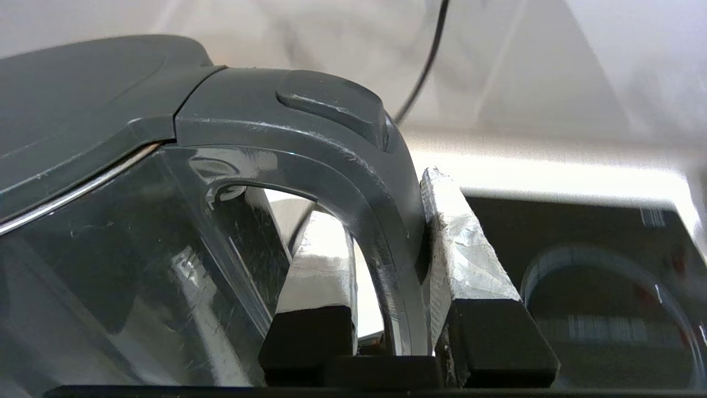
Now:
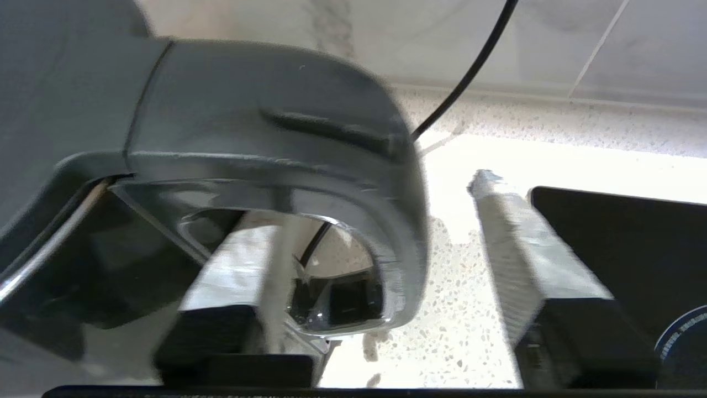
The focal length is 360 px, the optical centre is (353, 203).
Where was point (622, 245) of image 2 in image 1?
[508, 218]
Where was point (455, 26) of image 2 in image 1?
[396, 86]
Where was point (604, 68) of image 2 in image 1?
[487, 109]
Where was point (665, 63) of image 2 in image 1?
[519, 107]
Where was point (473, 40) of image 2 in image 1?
[407, 94]
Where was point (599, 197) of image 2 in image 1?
[493, 189]
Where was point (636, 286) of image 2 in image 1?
[517, 241]
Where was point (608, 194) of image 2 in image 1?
[499, 187]
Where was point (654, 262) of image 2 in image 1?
[526, 227]
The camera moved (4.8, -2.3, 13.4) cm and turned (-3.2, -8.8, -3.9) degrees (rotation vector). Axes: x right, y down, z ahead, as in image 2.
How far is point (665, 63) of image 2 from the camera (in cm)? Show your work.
Match in image 1: (519, 107)
Lens distortion: small
Corrected for the turn = (519, 107) rotated by (3.2, 8.8, 3.9) degrees = (603, 90)
Disparity in x = 603 - 665 = -62 px
Pixels from centre = 603 - 353 = 250 px
Depth = (focal length * move right - pixels from centre * move ahead) / disparity = (360 * 4.8 - 250 * 13.4) / (-62) = (1728 - 3350) / (-62) = -1622 / (-62) = 26.2 cm
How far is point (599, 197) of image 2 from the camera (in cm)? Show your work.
Match in image 1: (493, 189)
Lens distortion: small
Corrected for the turn = (493, 189) rotated by (3.2, 8.8, 3.9) degrees = (563, 179)
Disparity in x = 563 - 599 = -36 px
Pixels from centre = 563 - 353 = 210 px
Depth = (focal length * move right - pixels from centre * move ahead) / disparity = (360 * 4.8 - 210 * 13.4) / (-36) = (1728 - 2814) / (-36) = -1086 / (-36) = 30.2 cm
